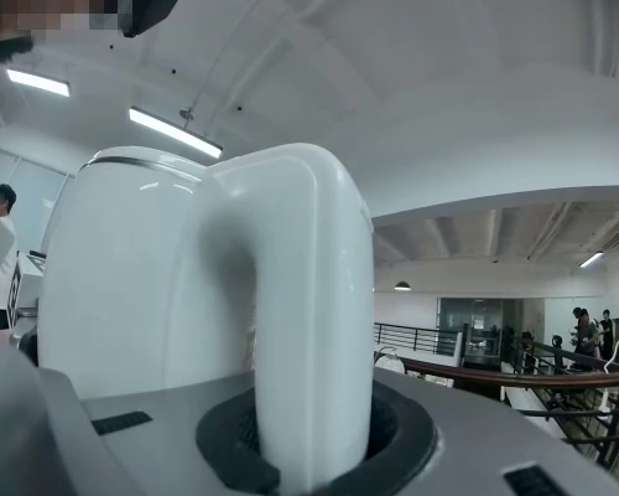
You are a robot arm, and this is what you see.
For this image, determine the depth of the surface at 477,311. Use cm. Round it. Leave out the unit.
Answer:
455
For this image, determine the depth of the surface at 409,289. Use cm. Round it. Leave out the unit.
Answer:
572
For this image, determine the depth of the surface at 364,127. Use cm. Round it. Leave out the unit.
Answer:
223
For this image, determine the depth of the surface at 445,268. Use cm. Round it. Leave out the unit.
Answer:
551
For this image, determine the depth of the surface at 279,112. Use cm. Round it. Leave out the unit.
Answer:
243
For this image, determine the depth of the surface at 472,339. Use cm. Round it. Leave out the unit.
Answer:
445
